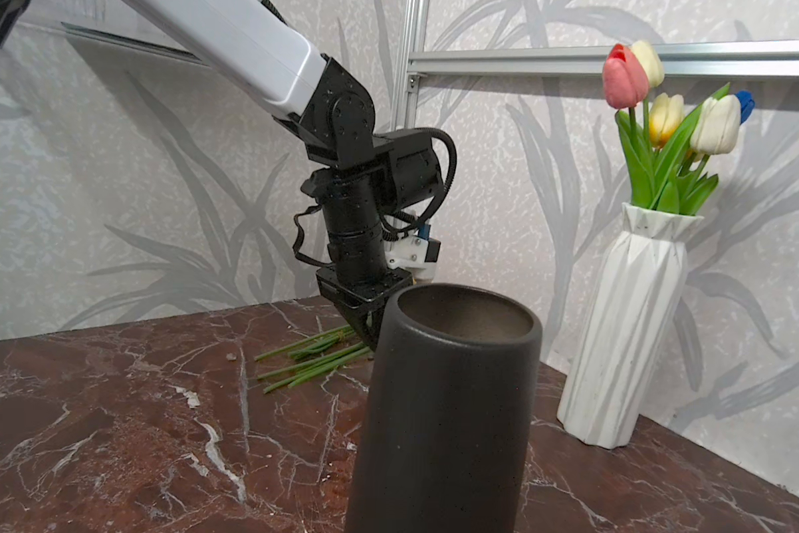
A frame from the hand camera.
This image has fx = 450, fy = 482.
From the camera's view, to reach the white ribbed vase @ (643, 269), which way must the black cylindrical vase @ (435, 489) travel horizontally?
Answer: right
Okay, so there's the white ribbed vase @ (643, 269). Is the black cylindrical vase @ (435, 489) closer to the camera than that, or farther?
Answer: closer
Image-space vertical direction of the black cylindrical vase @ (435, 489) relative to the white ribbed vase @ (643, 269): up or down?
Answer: down
